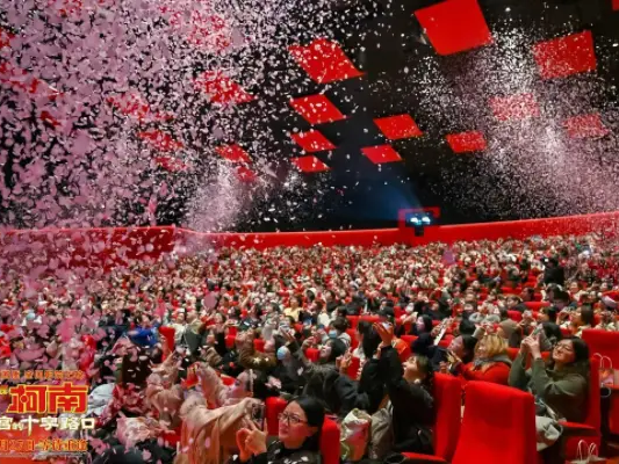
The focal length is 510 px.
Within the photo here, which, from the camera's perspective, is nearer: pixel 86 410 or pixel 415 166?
pixel 86 410

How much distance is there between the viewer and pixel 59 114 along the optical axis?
947 cm

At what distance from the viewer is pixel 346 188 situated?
1495cm

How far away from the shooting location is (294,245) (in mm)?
14800

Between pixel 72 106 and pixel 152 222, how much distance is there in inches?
230

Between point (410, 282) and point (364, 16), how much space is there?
443 cm

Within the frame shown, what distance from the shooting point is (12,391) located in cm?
344

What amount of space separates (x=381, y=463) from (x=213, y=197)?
48.7 feet

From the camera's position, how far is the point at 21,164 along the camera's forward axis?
13.2m

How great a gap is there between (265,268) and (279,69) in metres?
5.59

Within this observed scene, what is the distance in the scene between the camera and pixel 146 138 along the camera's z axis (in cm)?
1104

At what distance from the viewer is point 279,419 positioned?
206cm

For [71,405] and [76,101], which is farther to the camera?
[76,101]

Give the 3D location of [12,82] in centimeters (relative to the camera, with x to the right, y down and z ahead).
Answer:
(-469, -236, 809)

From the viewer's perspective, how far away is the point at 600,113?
9.00 meters

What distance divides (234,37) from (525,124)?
612 centimetres

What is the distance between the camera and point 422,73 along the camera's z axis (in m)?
7.55

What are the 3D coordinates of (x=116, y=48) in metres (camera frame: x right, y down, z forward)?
(-2.37, -2.26, 6.29)

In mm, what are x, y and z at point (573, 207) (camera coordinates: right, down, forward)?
(6260, -592, 12081)

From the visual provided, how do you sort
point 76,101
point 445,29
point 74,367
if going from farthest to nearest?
point 76,101 → point 445,29 → point 74,367

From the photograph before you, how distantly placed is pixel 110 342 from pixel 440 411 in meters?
3.81

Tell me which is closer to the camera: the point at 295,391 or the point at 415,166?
the point at 295,391

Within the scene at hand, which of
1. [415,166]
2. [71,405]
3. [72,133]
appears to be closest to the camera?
[71,405]
